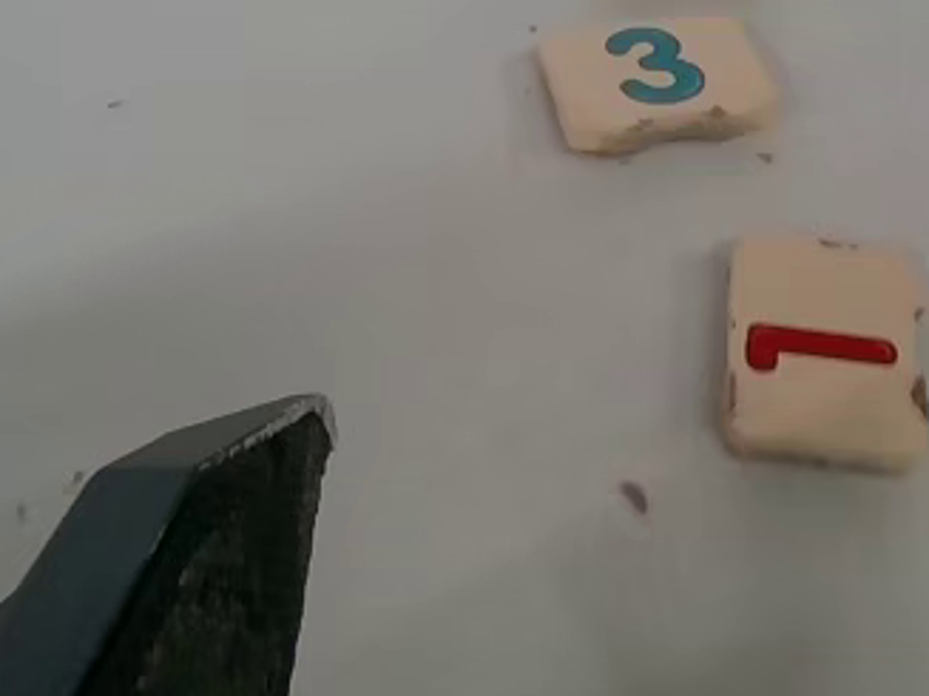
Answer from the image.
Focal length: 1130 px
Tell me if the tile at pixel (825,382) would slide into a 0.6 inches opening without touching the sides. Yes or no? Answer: no
